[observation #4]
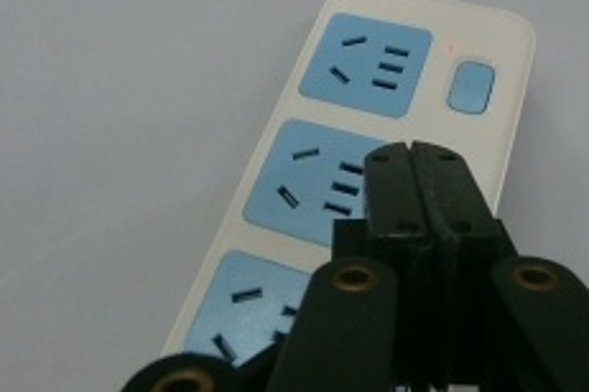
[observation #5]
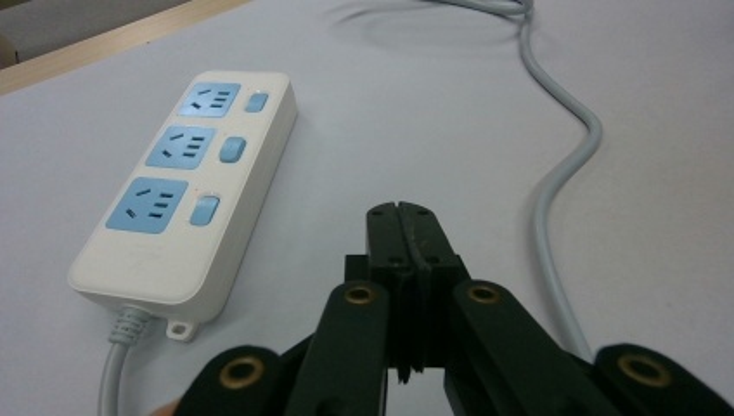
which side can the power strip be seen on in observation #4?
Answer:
Right
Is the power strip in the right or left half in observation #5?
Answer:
Left
